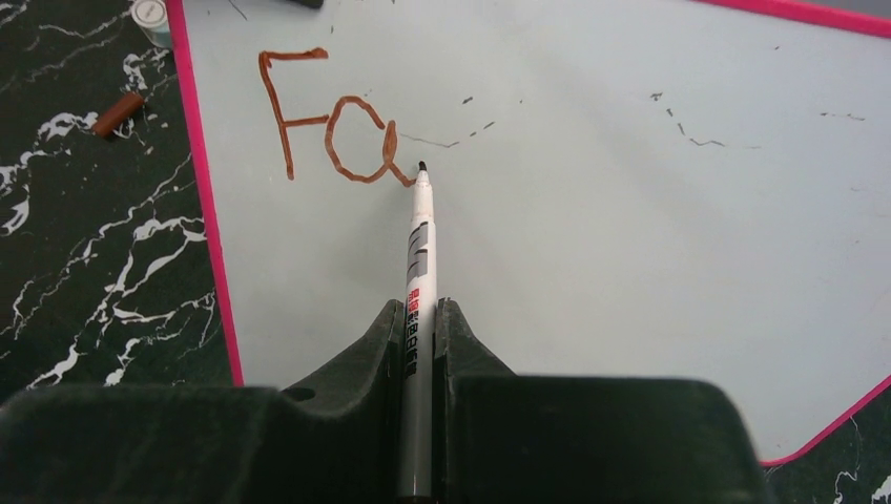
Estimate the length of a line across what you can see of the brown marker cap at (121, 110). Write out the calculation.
Real span ≈ 4.2 cm
Opposite edges: (96, 133), (138, 95)
Apparent span = √((138 - 96)² + (133 - 95)²) = 57 px
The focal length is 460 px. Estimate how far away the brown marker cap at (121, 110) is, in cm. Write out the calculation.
Distance from the camera = focal length × real span / apparent span = 460 × 4.2 / 57 = 33.9 cm
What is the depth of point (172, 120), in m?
0.361
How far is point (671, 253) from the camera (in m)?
0.230
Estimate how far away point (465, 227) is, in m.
0.220
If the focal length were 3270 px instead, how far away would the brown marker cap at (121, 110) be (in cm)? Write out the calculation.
Distance from the camera = focal length × real span / apparent span = 3270 × 4.2 / 57 = 240.9 cm
